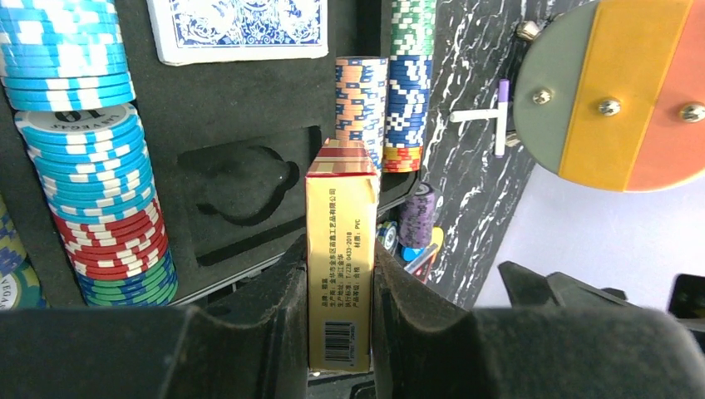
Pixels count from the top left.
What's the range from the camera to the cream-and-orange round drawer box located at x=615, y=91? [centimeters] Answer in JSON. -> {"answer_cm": 42}
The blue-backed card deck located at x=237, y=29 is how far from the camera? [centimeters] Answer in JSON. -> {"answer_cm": 16}
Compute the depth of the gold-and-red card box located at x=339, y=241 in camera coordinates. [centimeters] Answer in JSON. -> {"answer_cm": 10}
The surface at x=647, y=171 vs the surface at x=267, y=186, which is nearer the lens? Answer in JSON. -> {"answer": "surface at x=267, y=186"}
